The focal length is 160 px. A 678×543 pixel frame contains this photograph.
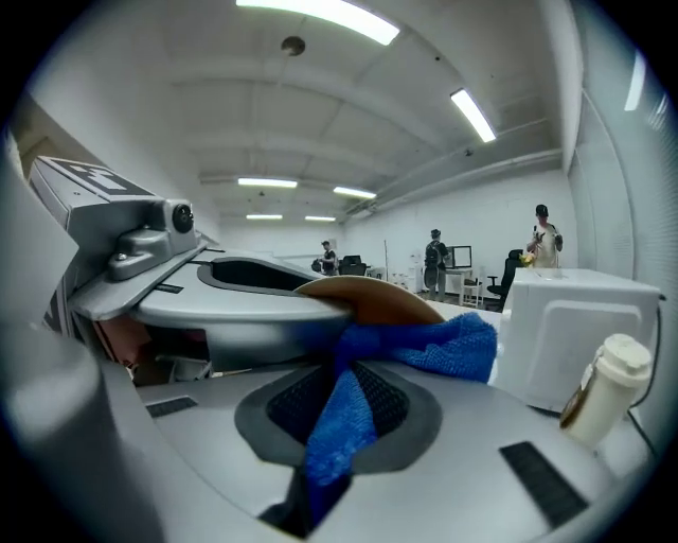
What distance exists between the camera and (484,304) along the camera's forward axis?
226.8 cm

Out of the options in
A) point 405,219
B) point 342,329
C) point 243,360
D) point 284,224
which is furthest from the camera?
point 284,224

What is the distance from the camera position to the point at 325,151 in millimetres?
2897

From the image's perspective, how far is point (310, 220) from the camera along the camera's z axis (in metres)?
5.54

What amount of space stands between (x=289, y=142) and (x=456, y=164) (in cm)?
342.2

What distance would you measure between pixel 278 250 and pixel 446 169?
5364 mm

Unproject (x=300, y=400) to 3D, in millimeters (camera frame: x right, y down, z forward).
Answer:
(-22, 64, 67)

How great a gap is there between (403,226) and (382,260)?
120.3 centimetres

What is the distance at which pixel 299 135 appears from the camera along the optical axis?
2377mm

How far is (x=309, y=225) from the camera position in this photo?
18.187 feet

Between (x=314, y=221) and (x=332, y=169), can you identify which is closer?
(x=332, y=169)

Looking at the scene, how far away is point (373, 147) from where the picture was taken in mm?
2871

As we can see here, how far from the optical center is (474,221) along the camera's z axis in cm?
272.0

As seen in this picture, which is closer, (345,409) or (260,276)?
(345,409)

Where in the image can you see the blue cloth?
[424,345]

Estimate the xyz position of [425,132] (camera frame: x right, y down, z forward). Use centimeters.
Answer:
(156.4, -273.5, 230.6)

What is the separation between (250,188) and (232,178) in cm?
63.2

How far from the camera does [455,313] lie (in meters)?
0.73
